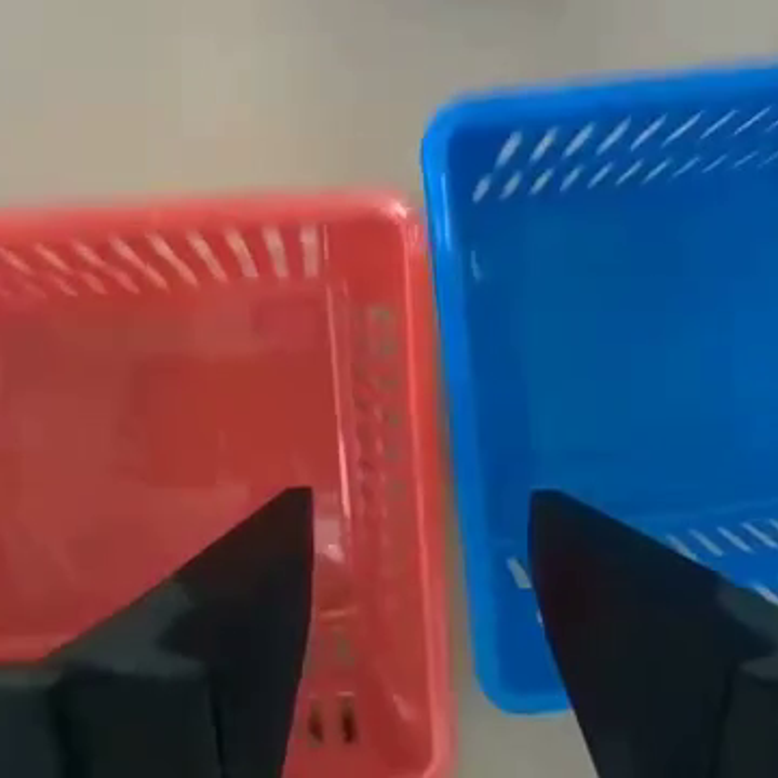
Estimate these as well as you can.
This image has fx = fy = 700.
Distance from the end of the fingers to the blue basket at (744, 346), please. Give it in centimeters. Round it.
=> Looks like 13 cm.
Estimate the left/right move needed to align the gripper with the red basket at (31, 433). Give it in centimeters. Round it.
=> It's 9 cm to the left.
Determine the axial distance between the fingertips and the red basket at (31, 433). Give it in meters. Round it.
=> Around 0.07 m forward.
